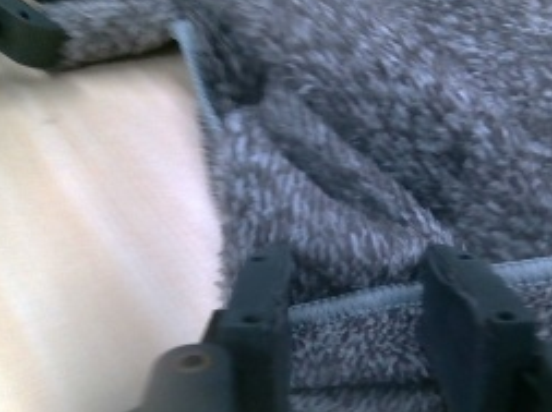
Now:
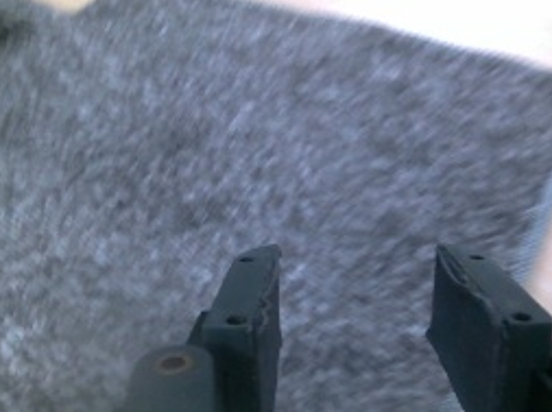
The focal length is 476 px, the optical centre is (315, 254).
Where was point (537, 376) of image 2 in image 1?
on the gripper
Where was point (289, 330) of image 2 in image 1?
hidden
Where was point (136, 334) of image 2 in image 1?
hidden
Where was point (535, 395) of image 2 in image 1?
on the gripper
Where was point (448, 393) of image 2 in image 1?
out of view
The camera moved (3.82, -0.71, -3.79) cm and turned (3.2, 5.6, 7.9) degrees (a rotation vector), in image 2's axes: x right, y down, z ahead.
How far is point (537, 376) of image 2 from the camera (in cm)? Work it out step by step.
Same point in image 1: it moves with the camera, so can't triangulate
Estimated depth ≈ 7.2 cm
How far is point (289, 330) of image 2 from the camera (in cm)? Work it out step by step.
Same point in image 1: hidden, so can't triangulate
Estimated depth ≈ 16.1 cm
